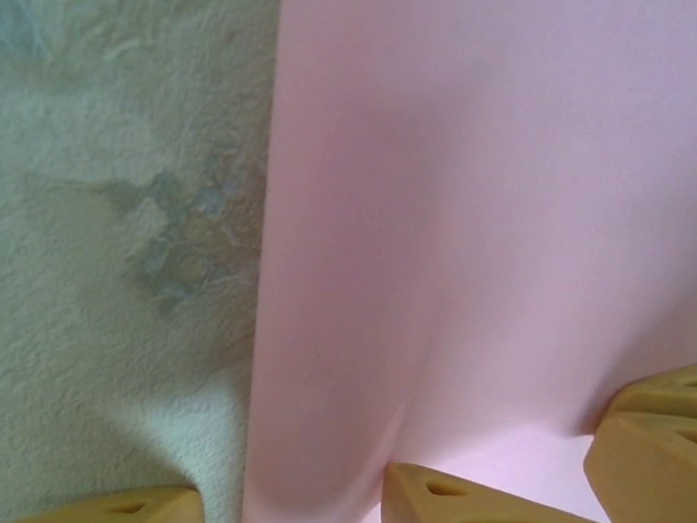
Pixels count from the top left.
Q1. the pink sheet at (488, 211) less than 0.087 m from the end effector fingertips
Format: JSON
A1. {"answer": true}

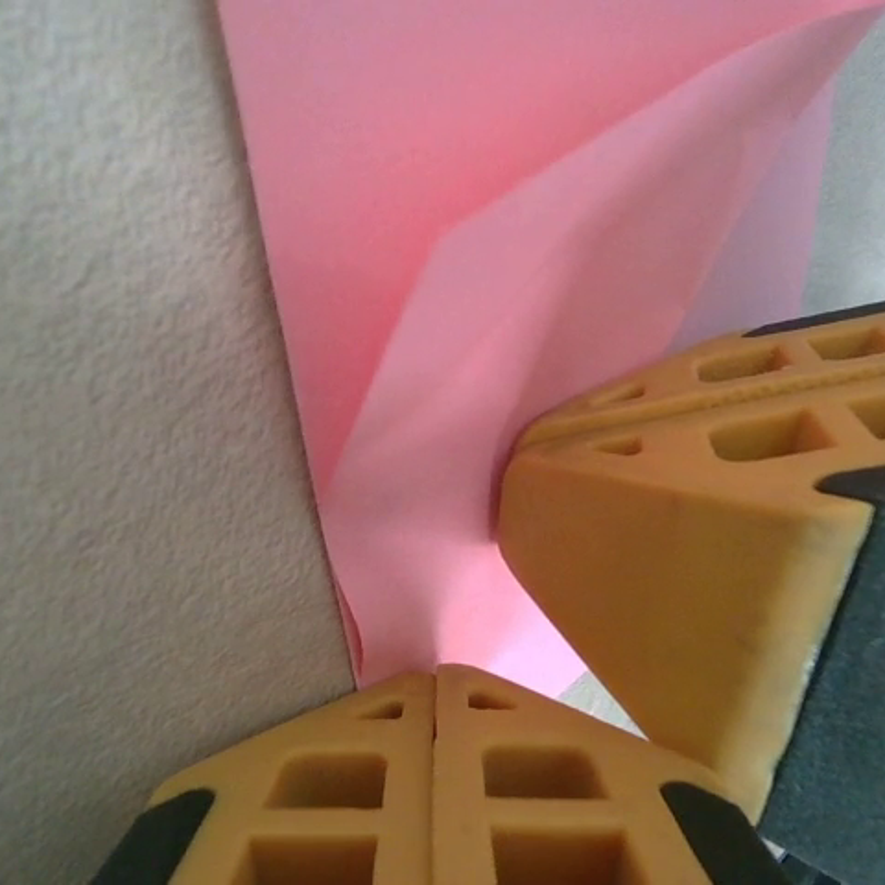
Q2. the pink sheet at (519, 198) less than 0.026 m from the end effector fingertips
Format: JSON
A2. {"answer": false}

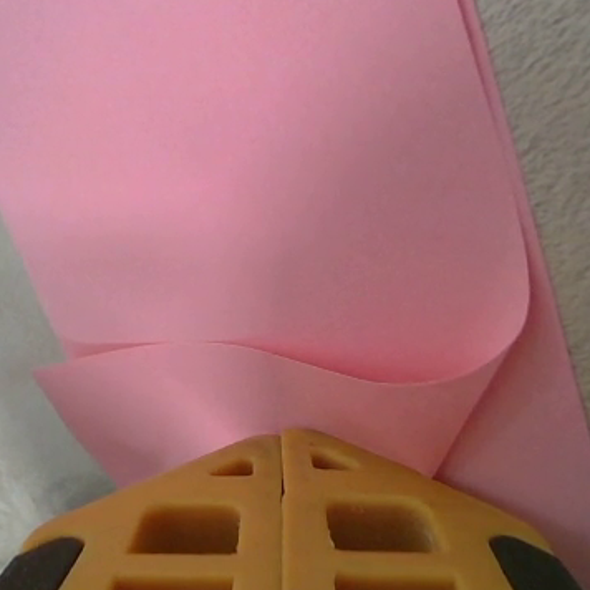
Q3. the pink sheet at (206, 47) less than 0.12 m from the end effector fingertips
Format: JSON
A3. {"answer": true}

